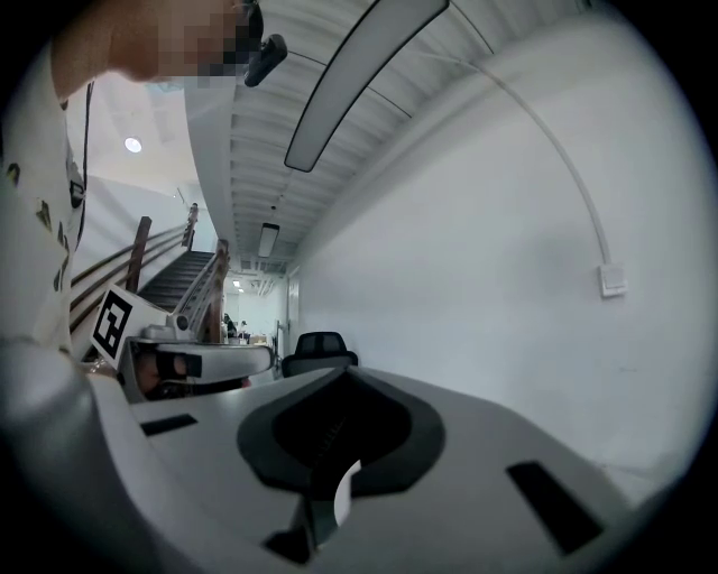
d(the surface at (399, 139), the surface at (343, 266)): 4 ft
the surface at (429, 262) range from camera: 3 ft
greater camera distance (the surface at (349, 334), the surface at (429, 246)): The surface at (349, 334)
